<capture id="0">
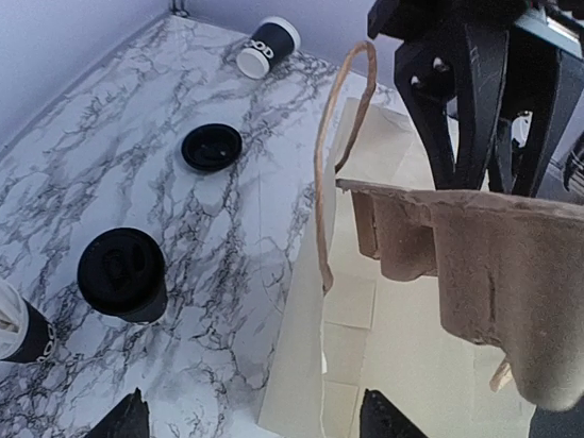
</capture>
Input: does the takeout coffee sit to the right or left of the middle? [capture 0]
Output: left
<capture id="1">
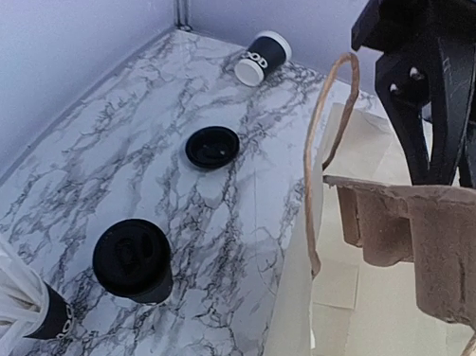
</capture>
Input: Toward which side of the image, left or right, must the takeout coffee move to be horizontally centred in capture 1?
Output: right
